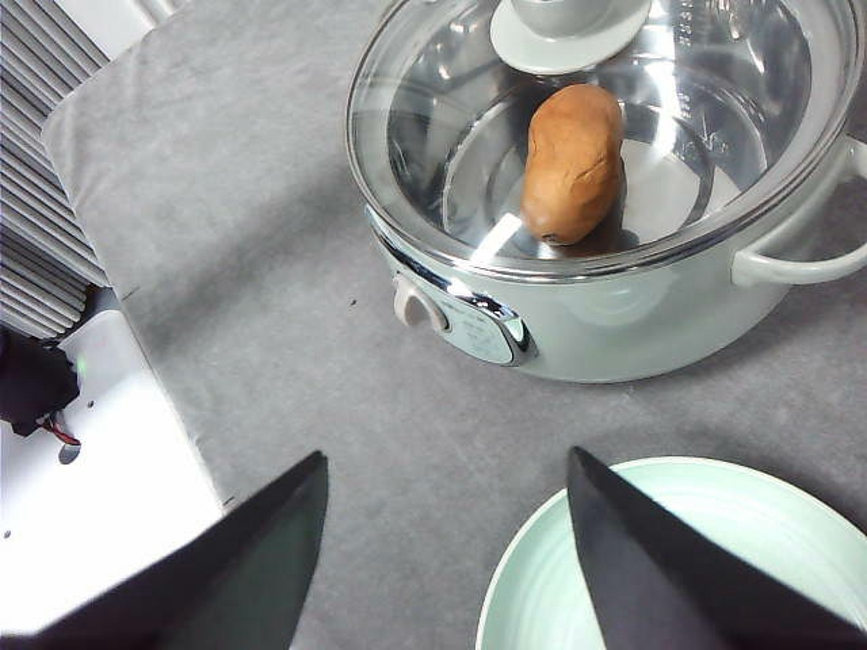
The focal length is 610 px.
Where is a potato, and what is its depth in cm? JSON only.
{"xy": [573, 176], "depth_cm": 31.9}
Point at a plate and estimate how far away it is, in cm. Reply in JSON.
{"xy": [537, 608], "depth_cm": 31.6}
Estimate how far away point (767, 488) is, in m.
0.297
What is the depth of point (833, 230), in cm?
36.7
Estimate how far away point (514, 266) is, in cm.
26.3
